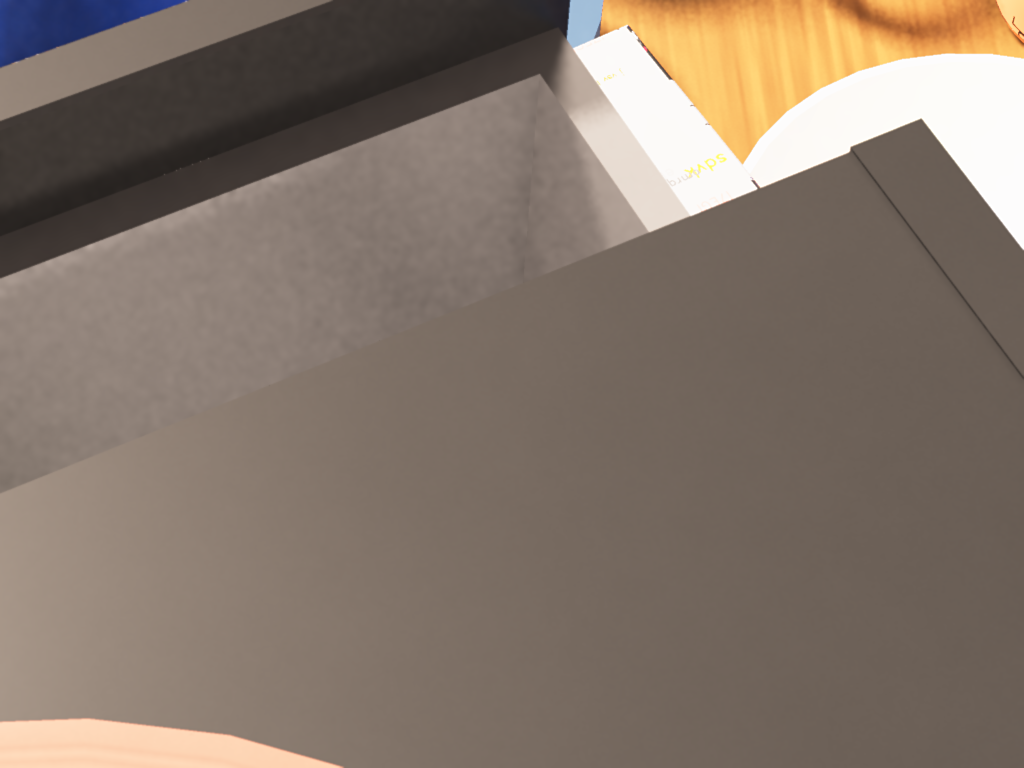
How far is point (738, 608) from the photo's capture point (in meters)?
0.406

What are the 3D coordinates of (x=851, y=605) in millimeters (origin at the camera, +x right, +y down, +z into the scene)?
(46, 30, 407)

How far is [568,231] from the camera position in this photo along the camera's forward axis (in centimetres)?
53.0

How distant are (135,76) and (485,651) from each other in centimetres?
12.6

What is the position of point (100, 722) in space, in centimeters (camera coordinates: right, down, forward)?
(-5.2, 4.3, 37.5)

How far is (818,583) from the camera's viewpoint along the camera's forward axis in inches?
16.08

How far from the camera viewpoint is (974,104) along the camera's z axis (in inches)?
34.09

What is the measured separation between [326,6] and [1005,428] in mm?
136

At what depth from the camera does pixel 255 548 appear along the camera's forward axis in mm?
408

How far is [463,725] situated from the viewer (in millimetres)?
394

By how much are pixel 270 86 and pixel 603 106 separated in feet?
0.191

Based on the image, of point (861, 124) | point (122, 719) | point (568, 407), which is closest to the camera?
point (122, 719)

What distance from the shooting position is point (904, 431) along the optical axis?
16.67 inches

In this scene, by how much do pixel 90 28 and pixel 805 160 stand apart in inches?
11.58

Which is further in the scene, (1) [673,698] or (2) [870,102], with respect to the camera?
(2) [870,102]

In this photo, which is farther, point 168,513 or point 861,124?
point 861,124

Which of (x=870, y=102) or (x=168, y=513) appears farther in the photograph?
(x=870, y=102)

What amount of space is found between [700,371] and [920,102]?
0.453 meters

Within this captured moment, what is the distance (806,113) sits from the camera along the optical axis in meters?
0.852

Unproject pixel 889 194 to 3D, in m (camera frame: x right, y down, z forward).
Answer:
(0.057, -0.029, 0.447)

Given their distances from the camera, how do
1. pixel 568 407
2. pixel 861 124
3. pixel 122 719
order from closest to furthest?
1. pixel 122 719
2. pixel 568 407
3. pixel 861 124

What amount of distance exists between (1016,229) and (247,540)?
48.9 centimetres

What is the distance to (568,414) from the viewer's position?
42.3 centimetres
